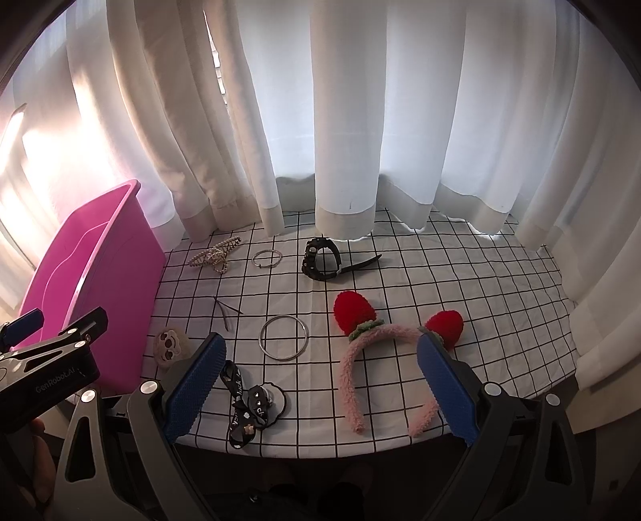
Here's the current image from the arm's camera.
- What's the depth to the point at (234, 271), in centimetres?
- Roughly 43.0 cm.
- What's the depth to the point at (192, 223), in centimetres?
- Roughly 44.3 cm.
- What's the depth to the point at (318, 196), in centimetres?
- Roughly 40.1 cm.
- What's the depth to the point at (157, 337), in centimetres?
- Roughly 31.2 cm.
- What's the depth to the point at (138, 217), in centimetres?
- Roughly 33.8 cm.
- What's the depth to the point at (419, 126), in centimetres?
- Roughly 32.0 cm.
